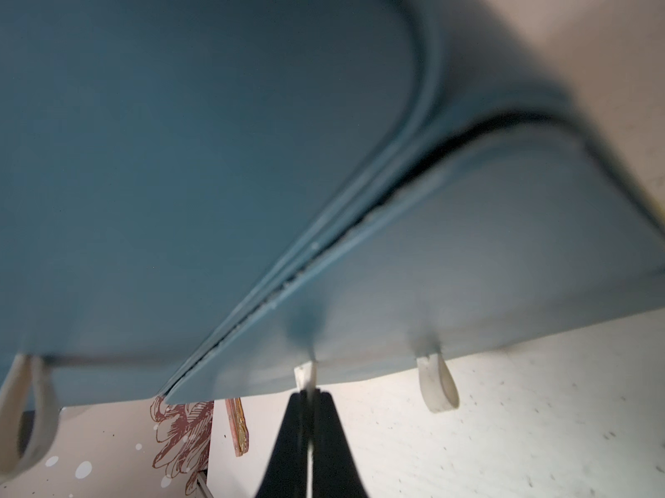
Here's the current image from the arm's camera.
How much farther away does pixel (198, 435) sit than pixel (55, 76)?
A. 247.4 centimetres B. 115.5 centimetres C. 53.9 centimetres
C. 53.9 centimetres
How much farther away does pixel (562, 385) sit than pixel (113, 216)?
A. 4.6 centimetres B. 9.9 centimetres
B. 9.9 centimetres
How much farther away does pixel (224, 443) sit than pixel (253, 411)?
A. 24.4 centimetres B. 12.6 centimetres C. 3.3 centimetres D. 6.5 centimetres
D. 6.5 centimetres
